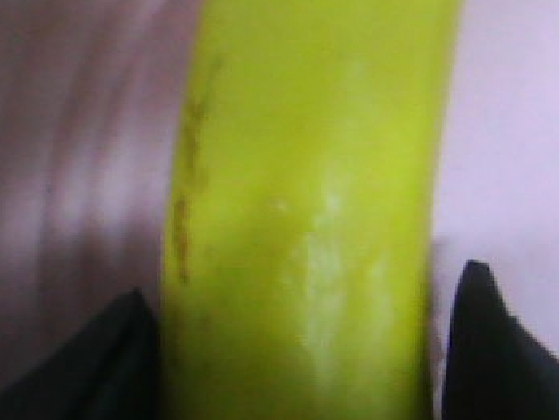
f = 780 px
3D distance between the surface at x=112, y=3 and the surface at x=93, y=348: 5.6 cm.
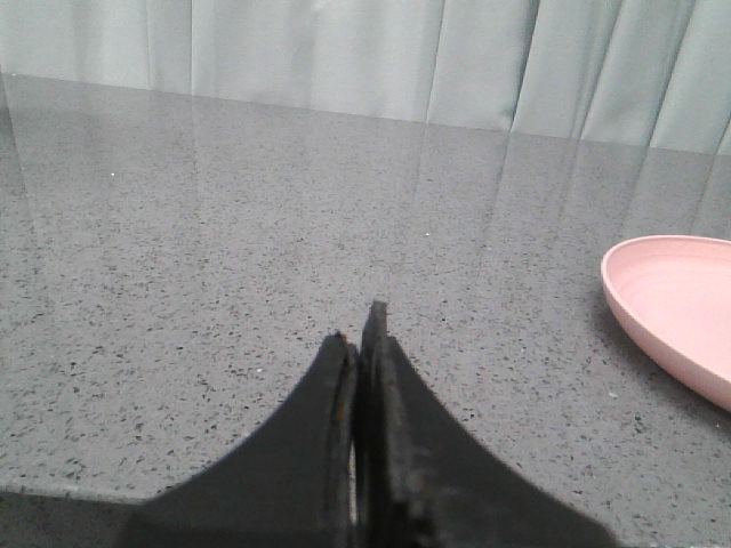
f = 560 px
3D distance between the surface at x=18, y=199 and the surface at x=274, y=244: 18.5 cm.
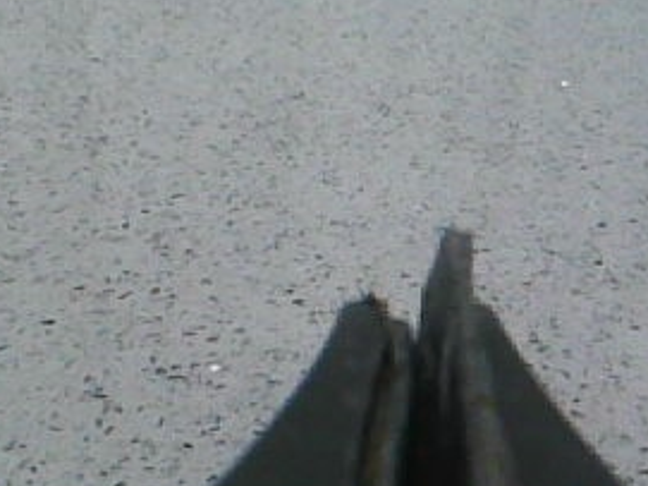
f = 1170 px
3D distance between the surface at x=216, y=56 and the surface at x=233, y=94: 3.2 cm.
